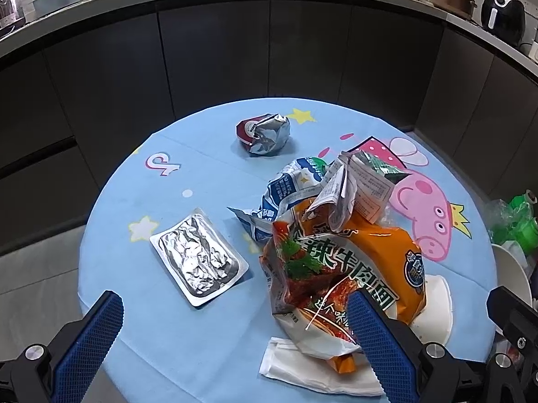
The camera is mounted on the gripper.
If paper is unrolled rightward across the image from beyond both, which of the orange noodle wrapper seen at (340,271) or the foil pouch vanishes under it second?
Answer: The orange noodle wrapper.
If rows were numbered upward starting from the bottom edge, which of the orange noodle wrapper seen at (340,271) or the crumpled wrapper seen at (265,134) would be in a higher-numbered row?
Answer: The crumpled wrapper.
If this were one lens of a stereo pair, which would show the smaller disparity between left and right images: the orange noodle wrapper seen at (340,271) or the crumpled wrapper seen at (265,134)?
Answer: The crumpled wrapper.
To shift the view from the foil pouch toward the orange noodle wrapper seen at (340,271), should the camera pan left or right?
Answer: Right.
